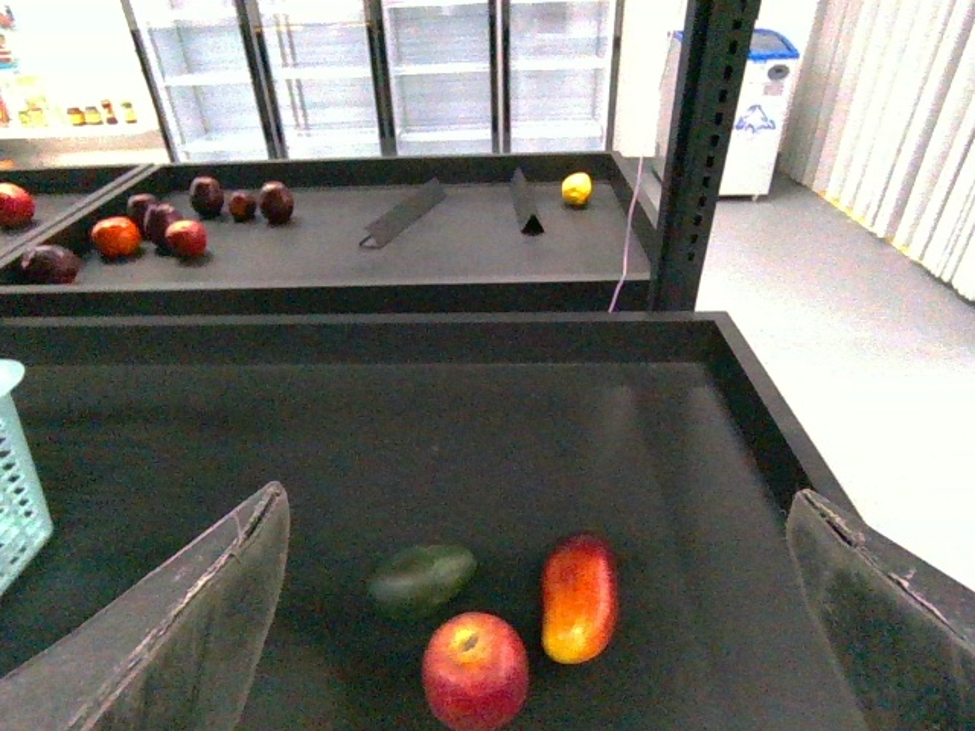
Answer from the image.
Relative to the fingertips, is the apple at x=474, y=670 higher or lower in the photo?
Lower
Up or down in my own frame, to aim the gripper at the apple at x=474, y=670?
Down
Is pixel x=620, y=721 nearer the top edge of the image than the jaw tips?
No
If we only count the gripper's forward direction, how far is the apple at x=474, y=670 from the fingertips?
7.6 in
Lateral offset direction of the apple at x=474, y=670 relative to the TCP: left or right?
Left
